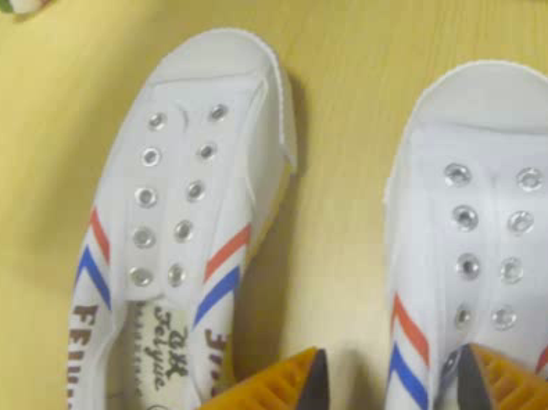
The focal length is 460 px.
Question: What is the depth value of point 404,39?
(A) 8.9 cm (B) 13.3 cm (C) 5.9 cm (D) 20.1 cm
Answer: D

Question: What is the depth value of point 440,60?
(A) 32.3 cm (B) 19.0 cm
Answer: B

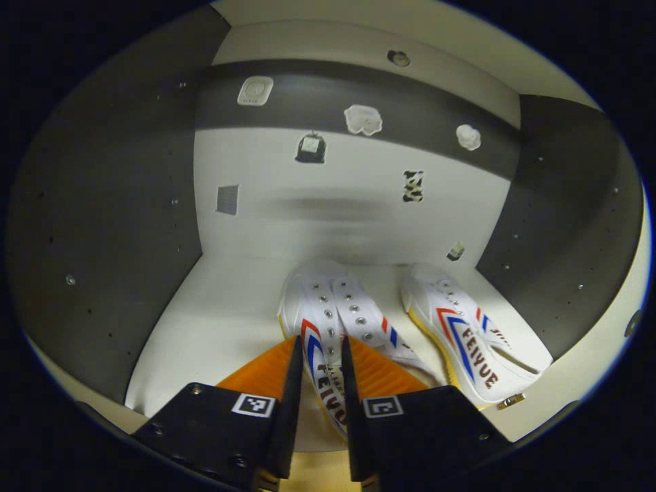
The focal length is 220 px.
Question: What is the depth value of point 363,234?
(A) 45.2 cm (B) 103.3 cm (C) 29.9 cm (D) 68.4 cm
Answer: C

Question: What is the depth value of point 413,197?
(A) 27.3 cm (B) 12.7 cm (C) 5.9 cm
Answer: A

